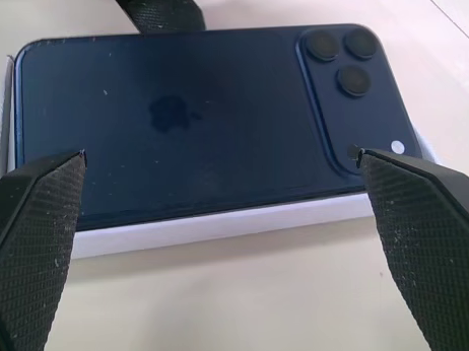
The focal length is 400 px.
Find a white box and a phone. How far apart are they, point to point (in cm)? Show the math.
White box: pixel (250, 221), depth: about 15.1 cm
Phone: pixel (200, 123), depth: about 15.2 cm
Difference in the image plane: about 4.1 cm
Depth difference = 15.2 - 15.1 = 0.1 cm
Straight-line distance = sqrt(difference in the image plane^2 + depth difference^2) = sqrt(4.1^2 + 0.1^2) = 4.1 cm
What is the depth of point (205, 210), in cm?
13.7
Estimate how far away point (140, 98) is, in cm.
15.4
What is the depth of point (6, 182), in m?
0.074
